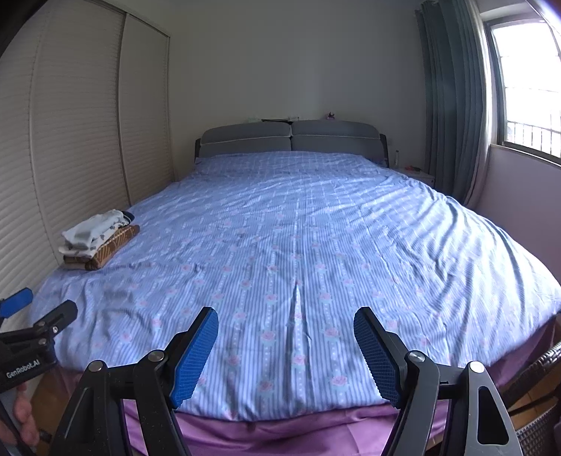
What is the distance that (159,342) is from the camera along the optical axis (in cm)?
32.0

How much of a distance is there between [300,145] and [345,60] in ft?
3.97

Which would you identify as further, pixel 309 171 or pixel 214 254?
pixel 309 171

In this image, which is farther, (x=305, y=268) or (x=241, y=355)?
(x=305, y=268)

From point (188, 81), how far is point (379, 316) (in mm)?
2834

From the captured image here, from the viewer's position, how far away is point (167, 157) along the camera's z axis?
233.7 centimetres

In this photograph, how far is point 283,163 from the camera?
1.66m

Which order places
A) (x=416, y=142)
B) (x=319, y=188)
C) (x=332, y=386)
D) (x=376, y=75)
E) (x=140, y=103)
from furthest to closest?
1. (x=416, y=142)
2. (x=376, y=75)
3. (x=140, y=103)
4. (x=319, y=188)
5. (x=332, y=386)

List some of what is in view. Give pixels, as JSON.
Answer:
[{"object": "wicker basket", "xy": [538, 430]}]

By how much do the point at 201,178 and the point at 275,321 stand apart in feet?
4.64

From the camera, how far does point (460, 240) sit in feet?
1.79

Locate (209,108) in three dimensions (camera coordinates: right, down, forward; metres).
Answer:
(-0.794, -1.343, 2.227)

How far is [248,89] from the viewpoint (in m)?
2.16

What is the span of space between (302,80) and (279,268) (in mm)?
2340

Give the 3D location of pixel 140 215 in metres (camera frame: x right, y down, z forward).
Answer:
(-0.619, -0.068, 0.880)

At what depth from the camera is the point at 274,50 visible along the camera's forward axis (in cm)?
197.9

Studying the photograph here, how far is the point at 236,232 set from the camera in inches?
25.72

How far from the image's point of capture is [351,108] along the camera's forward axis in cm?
218.1
